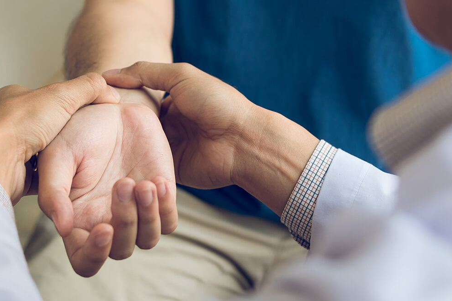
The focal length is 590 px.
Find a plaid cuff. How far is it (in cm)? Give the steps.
Position in the image: (307, 194)
Opposite edges: (293, 238), (325, 142)
Apparent span = √((325 - 293)² + (238 - 142)²) = 101 px
True span ≈ 8.0 cm
Depth = focal length × true span / apparent span = 590 × 8.0 / 101 = 46.7 cm
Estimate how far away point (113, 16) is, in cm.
58.2
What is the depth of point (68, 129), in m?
0.408
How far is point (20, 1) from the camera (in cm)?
55.4
